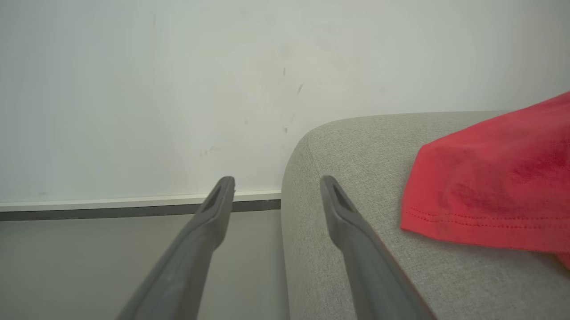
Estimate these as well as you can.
**Question:** between the plain red shirt at (490, 186) and the point at (399, 182) which is further from camera
**Answer:** The point at (399, 182).

**Question:** is the camera less than 300 millimeters away from the point at (344, 93)
Write 1 for yes and 0 for no.
**Answer:** 0

**Question:** What is the distance between the camera and the point at (160, 211)?
**Answer:** Approximately 598 millimeters.

**Question:** What's the distance from my viewpoint to the point at (82, 267)?
**Answer:** Approximately 490 millimeters.

